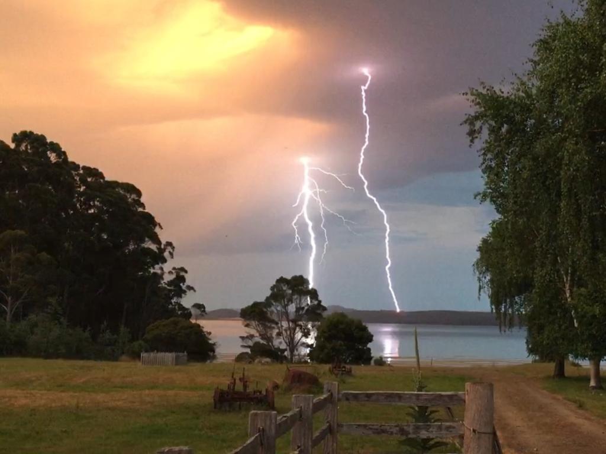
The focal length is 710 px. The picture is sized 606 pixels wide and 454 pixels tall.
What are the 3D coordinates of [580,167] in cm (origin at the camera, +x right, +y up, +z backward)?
(615, 132, -1562)

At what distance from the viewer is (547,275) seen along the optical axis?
745 inches

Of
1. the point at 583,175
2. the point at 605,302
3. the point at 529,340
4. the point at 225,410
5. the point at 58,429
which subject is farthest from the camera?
the point at 529,340

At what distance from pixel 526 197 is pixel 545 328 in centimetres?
2243

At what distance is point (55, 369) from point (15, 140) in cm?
4586

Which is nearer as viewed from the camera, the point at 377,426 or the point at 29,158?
the point at 377,426

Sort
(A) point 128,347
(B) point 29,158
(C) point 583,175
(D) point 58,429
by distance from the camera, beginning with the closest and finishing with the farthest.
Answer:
1. (C) point 583,175
2. (D) point 58,429
3. (A) point 128,347
4. (B) point 29,158

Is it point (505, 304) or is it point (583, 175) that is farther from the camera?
point (505, 304)

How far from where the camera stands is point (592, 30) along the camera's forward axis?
52.4 feet

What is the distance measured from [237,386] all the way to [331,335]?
35.8 metres

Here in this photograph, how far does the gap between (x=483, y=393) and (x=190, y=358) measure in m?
61.2

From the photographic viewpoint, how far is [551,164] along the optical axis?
1709 centimetres

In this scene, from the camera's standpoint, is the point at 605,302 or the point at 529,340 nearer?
the point at 605,302

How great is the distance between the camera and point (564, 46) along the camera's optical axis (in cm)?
1633

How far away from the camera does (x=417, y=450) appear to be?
11.0 metres

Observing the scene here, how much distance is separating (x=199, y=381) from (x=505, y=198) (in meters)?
22.1

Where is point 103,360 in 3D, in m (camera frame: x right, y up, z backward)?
(-16.68, -11.19, -58.88)

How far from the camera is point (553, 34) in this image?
18.2 m

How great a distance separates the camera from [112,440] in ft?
57.5

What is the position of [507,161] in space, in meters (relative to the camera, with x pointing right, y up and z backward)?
(5.52, 1.78, -19.05)

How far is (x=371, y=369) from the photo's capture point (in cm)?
5188

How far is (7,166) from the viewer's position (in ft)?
246

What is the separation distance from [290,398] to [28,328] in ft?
131
